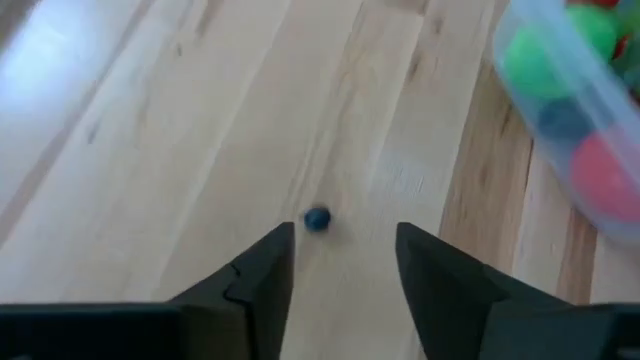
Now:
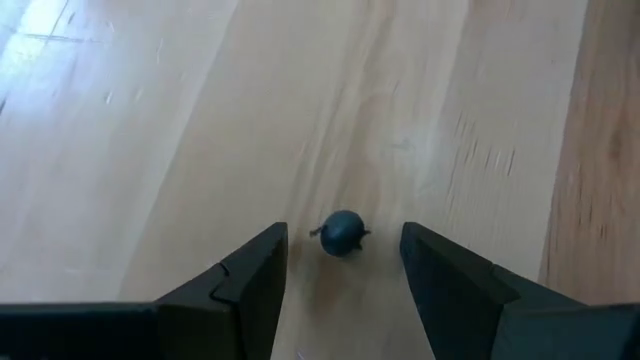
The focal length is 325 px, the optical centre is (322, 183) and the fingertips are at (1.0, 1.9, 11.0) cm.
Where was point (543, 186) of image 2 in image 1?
[440, 197]
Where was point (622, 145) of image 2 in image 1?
[487, 175]
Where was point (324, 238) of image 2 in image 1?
[306, 221]
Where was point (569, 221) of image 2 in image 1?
[453, 217]
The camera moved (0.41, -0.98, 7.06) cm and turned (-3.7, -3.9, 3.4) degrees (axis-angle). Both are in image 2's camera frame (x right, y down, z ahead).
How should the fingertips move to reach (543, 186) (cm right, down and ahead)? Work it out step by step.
Same point in image 1: (440, 197)
Lens distortion: small
Corrected for the turn = (440, 197) rotated by (3.7, 3.9, -3.4) degrees = (466, 168)
Shift in x = 466 - 543 = -77 px
Pixels from centre = 466 - 322 = 144 px
Depth = (focal length * move right - pixels from centre * move ahead) / shift = (325 * 0.41 - 144 * 7.06) / (-77) = (133.25 - 1016.64) / (-77) = -883.39 / (-77) = 11.5 cm
Right of the camera = (x - centre x) * depth / focal length = (543 - 322) * 11.5 / 325 = 7.8 cm
Down from the camera = (y - centre y) * depth / focal length = (186 - 183) * 11.5 / 325 = 0.1 cm
From the fingertips = (right, down, depth) - fingertips = (7.8, 0.1, 11.5) - (1.0, 1.9, 11.0) = (6.8, -1.8, 0.5) cm
Is that point where the fingertips would close? no
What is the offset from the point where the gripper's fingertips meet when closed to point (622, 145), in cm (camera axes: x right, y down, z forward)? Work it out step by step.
Same point in image 1: (487, 175)
Lens distortion: small
Corrected for the turn = (487, 175) rotated by (3.7, 3.9, -3.4) degrees = (515, 142)
Shift in x = 515 - 622 = -107 px
Pixels from centre = 515 - 322 = 193 px
Depth = (focal length * move right - pixels from centre * move ahead) / shift = (325 * 0.41 - 193 * 7.06) / (-107) = (133.25 - 1362.58) / (-107) = -1229.33 / (-107) = 11.5 cm
Right of the camera ~ 10.8 cm
Down from the camera ~ -1.3 cm
From the fingertips = (right, down, depth) - fingertips = (10.8, -1.3, 11.5) - (1.0, 1.9, 11.0) = (9.8, -3.2, 0.5) cm
Is that point where the fingertips would close? no
